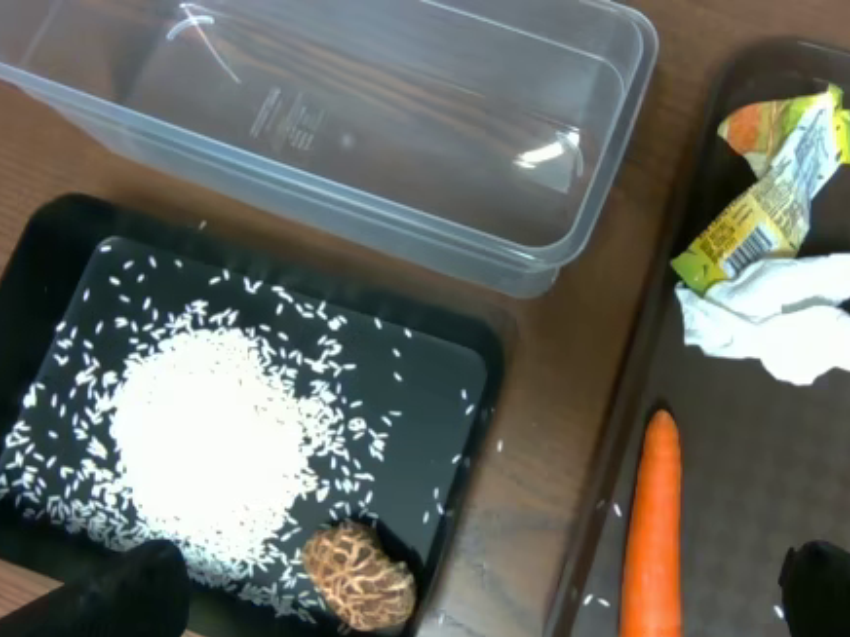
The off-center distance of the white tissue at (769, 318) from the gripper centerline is 14.4 cm right.
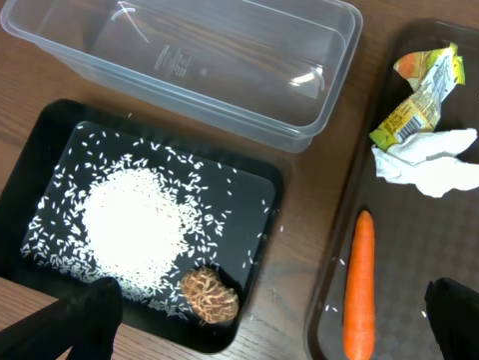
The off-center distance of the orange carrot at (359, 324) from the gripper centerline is 7.8 cm right.
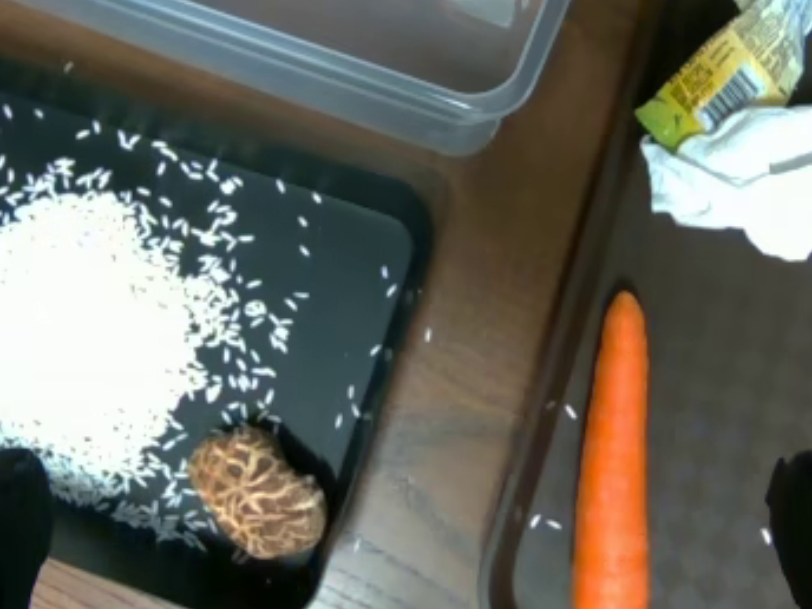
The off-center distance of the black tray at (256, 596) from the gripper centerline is 6.7 cm left.
